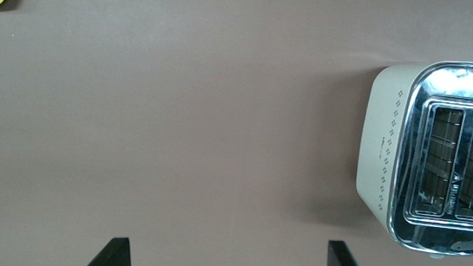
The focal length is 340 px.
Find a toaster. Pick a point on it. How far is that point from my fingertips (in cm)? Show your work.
Where the fingertips would meet: pixel (231, 247), depth ≈ 16.4 cm
Toaster: pixel (445, 132), depth ≈ 44.0 cm
Forward = object depth − fingertip depth = 44.0 − 16.4 = 27.6 cm
Right of the fingertips ≈ 26.4 cm
Down from the fingertips ≈ -5.1 cm
Total distance = √(forward² + right² + down²) = √(27.6² + 26.4² + (-5.1)²) = 38.5 cm
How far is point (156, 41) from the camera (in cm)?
58.3
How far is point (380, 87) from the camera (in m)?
0.529
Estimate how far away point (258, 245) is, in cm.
63.4
